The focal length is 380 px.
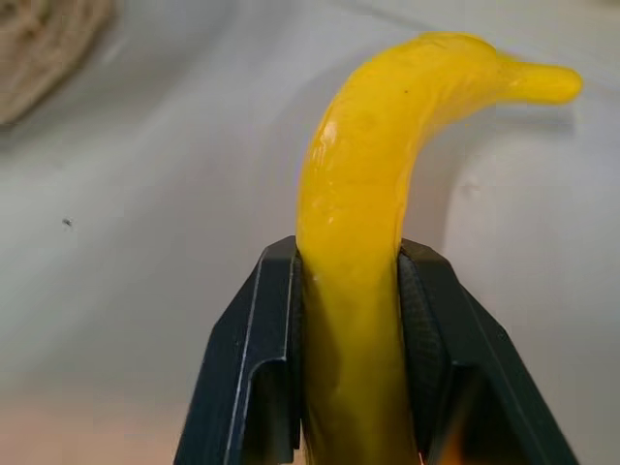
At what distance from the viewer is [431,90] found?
94 mm

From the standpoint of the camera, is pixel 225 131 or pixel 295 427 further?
pixel 225 131

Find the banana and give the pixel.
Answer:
(387, 195)

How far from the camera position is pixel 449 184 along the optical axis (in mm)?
130

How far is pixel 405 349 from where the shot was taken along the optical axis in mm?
71

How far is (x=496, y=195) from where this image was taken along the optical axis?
0.423 feet

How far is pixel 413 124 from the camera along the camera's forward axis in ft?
0.29

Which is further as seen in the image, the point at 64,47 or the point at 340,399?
the point at 64,47

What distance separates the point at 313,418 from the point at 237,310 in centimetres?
2.4

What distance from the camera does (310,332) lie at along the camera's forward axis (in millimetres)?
71

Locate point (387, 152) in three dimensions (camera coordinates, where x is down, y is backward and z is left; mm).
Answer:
(-17, -84, -18)

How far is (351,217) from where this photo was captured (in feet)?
0.25

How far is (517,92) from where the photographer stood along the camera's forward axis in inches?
4.68

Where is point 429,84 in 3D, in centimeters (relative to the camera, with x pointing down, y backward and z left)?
(-3.6, -9.4, -3.1)

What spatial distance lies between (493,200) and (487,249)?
19mm

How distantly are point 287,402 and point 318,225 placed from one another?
0.03 m

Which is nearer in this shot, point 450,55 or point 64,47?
point 450,55
